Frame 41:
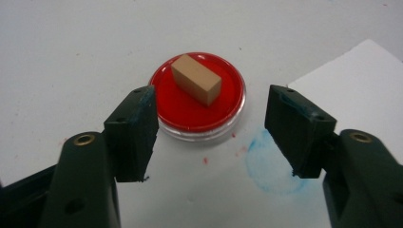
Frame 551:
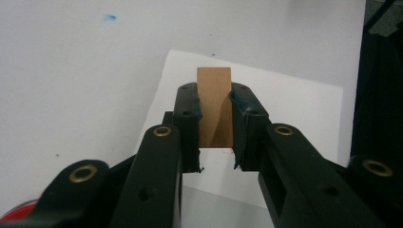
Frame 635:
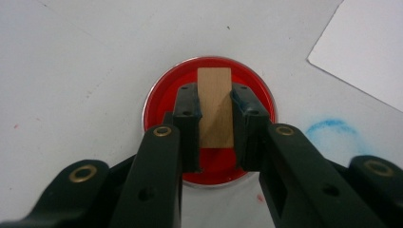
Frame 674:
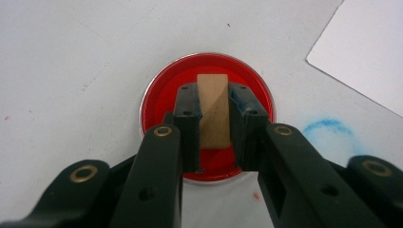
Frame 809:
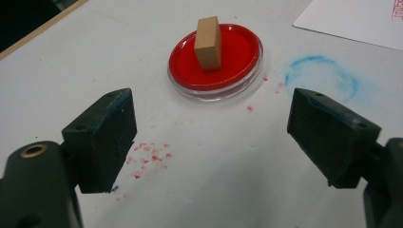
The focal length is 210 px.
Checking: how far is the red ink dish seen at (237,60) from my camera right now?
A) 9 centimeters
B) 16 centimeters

B) 16 centimeters

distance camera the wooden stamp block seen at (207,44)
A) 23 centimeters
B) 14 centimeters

B) 14 centimeters

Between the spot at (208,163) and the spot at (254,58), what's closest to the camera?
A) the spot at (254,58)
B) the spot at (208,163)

B) the spot at (208,163)

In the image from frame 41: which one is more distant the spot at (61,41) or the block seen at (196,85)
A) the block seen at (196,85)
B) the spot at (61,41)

B) the spot at (61,41)

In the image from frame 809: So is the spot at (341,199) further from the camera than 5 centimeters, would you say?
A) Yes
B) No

A) Yes

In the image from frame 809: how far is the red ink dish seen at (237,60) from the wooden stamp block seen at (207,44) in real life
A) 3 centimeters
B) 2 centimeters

A) 3 centimeters

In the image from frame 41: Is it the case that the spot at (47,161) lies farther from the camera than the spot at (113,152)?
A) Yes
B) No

A) Yes

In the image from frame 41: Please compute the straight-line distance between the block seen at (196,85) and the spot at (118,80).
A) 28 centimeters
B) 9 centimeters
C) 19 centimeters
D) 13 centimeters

B) 9 centimeters

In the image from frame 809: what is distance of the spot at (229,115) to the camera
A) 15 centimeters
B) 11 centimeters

A) 15 centimeters

